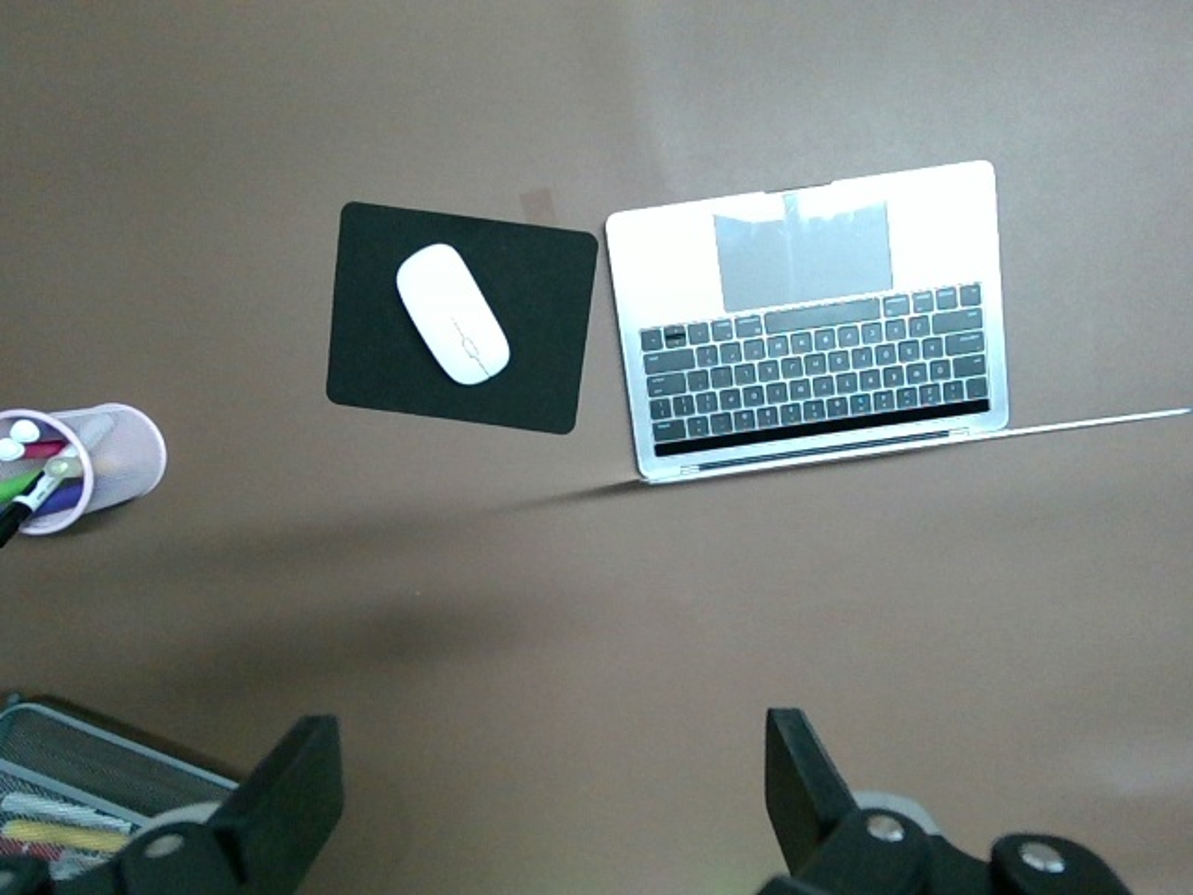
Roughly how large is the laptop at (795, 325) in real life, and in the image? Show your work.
Real span ≈ 30.1 cm
Endpoints: (623, 350), (1001, 297)
Span in the image = √((1001 - 623)² + (350 - 297)²) = 382 px
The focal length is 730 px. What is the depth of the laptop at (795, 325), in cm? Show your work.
Depth = focal length × real span / span in the image = 730 × 30.1 / 382 = 57.5 cm
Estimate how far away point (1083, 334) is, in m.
0.572
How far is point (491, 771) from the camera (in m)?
0.636
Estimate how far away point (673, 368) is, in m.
0.578
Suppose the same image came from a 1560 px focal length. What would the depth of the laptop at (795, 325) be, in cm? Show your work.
Depth = focal length × real span / span in the image = 1560 × 30.1 / 382 = 122.9 cm
